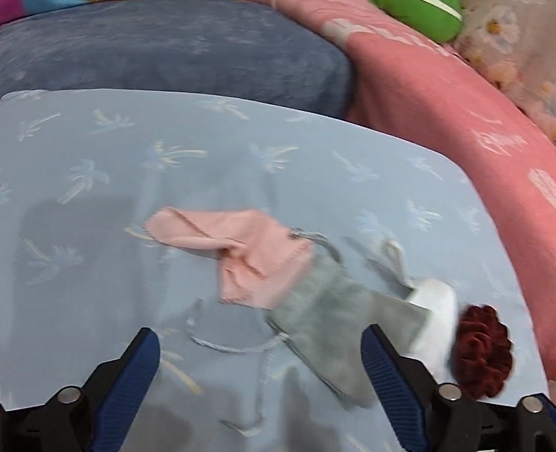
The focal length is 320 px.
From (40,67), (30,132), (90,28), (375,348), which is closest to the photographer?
(375,348)

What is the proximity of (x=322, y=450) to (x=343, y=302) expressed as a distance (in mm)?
104

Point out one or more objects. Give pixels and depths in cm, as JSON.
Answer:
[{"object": "grey mask", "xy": [325, 315], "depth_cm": 20.7}, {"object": "scrunchie", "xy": [485, 356], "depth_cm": 19.5}, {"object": "white mask", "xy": [437, 321], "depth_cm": 20.2}]

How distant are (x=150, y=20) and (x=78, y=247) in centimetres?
52.9

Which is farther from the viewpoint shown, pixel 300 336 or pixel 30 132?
pixel 30 132

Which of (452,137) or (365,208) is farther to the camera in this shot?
(452,137)

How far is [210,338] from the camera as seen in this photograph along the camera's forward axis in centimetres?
17.7

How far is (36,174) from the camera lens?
8.27 inches

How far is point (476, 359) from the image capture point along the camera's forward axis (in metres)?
0.19

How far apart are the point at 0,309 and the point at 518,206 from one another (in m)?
0.59

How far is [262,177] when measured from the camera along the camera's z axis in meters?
0.27

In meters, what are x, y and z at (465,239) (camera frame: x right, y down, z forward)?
(0.212, 0.012, 0.311)

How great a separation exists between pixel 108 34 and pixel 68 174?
1.151 ft

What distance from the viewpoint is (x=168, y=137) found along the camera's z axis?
0.27 m

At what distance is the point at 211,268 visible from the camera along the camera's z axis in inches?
8.08

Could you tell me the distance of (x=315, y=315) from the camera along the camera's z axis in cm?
20.6

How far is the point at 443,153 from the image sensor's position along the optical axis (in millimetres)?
461

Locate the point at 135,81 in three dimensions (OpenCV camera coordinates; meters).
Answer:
(-0.191, -0.203, 0.369)
